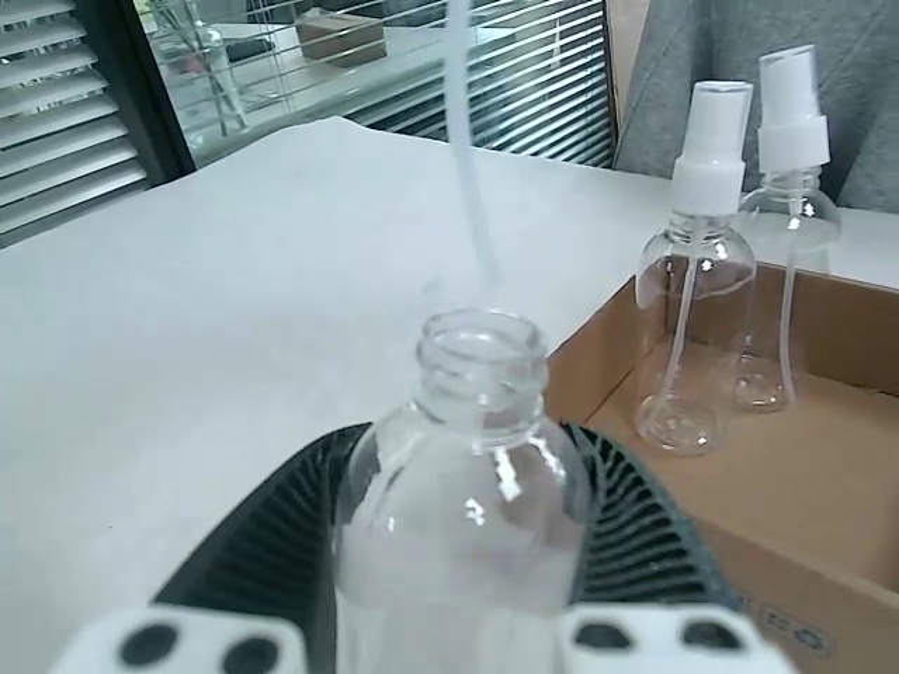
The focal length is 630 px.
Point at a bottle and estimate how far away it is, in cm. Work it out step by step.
Pixel: (697, 266)
Opposite edges: (666, 448), (729, 82)
Size in pixels = √((729 − 666)² + (448 − 82)²) = 371 px
True size ≈ 15.8 cm
Distance from the camera = focal length × true size / size in pixels = 630 × 15.8 / 371 = 26.8 cm
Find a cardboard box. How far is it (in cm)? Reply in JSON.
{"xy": [794, 504], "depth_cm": 26.9}
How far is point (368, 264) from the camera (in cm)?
48.1
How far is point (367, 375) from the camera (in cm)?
37.2
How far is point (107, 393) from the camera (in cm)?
38.6
